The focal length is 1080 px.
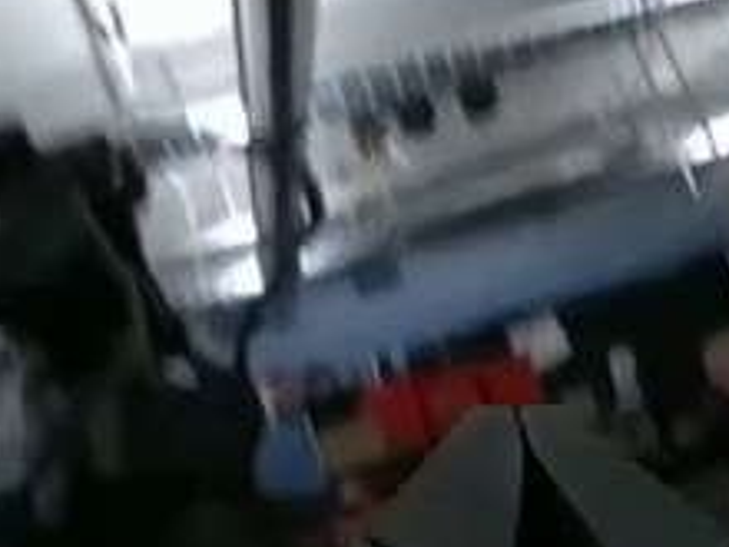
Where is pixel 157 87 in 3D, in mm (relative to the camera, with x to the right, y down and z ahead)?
(-698, -627, 3651)

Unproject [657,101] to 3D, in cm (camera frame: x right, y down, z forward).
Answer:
(120.1, -70.4, 434.3)

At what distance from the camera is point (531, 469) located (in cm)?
9.0

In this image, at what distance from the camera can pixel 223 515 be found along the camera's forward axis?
0.429 meters

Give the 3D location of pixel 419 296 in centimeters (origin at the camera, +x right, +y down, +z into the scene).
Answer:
(22.7, 9.6, 440.1)

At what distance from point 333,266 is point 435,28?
1077 mm

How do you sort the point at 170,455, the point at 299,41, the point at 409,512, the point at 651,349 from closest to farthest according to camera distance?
the point at 409,512 < the point at 170,455 < the point at 299,41 < the point at 651,349

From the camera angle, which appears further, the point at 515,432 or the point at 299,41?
the point at 299,41

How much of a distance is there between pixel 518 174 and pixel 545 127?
222 mm

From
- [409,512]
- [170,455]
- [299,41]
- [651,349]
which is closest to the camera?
[409,512]

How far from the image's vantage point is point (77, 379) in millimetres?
425

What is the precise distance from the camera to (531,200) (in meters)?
4.499

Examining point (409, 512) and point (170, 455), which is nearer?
point (409, 512)

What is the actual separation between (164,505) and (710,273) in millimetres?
4405

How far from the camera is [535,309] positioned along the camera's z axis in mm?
4446

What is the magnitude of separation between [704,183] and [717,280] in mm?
415

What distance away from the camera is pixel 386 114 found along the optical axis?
4.037 m

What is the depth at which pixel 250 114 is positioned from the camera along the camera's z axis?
9.839 feet

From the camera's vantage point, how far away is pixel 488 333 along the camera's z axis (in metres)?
4.412

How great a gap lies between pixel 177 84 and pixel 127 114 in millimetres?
204

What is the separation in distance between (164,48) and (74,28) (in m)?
0.314

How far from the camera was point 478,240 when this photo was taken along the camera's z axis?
4454 millimetres
